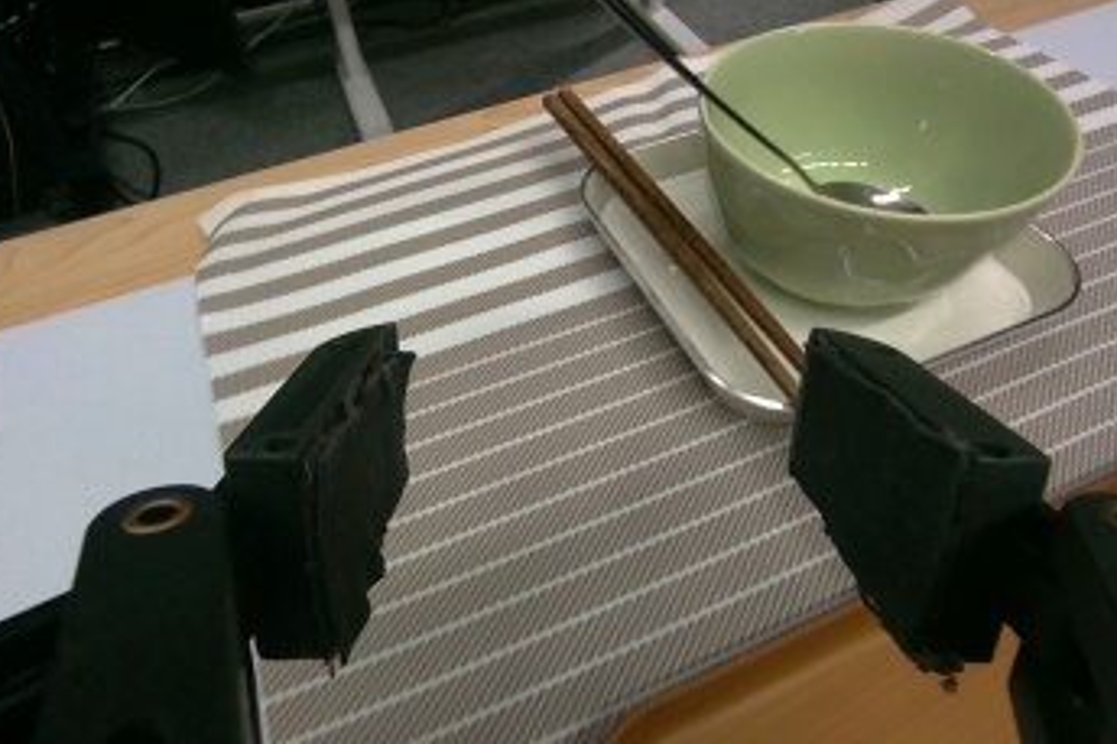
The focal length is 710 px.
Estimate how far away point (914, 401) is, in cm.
8.2
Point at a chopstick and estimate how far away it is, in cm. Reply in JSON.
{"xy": [735, 300], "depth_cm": 24.7}
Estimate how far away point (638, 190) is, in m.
0.290
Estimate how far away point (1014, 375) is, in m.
0.244
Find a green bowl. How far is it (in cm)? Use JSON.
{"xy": [897, 108], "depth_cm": 27.8}
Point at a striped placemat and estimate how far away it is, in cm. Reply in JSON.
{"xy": [608, 550], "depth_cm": 21.1}
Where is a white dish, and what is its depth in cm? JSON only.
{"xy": [1021, 284], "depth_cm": 26.7}
